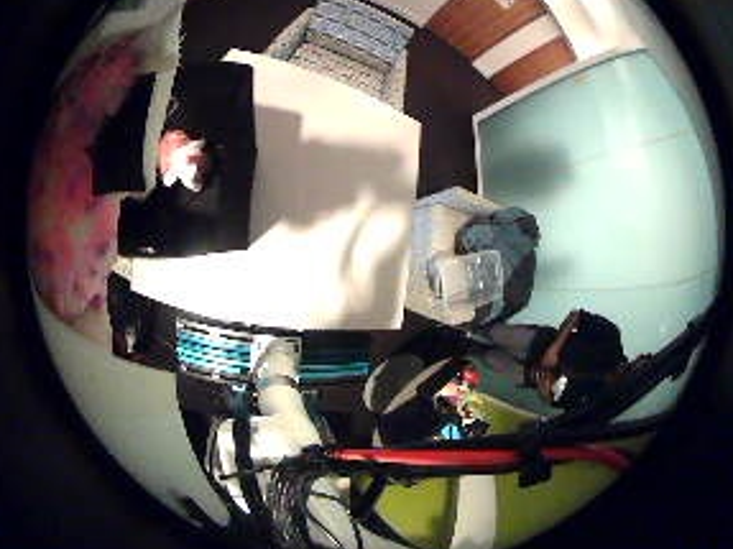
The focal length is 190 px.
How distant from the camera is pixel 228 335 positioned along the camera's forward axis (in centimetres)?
46.8

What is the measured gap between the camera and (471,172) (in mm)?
1967

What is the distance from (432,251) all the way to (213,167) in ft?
3.686

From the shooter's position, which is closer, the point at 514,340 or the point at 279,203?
the point at 279,203

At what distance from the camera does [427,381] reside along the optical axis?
43.56 inches

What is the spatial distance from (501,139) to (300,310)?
2.772 meters

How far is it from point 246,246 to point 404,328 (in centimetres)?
148.8

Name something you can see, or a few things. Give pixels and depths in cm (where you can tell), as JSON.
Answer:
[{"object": "grey cart", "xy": [453, 264]}, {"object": "black container", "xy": [226, 123], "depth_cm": 26.7}, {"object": "pale blue partition", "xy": [604, 169]}, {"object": "white table", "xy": [325, 208], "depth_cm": 50.2}]

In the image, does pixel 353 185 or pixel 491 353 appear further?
pixel 491 353

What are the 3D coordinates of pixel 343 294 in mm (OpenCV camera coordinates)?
(-65, 59, 555)

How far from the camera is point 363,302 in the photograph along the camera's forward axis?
58.5 cm

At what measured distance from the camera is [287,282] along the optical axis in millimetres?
483

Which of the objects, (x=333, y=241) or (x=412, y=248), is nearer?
(x=333, y=241)

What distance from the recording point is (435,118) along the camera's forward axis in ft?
5.474

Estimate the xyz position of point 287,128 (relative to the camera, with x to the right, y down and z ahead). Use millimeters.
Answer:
(-236, -398, 417)

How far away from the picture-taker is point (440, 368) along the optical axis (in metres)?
1.173

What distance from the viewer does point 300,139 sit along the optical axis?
0.439 m

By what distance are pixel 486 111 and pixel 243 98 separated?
3.072 meters
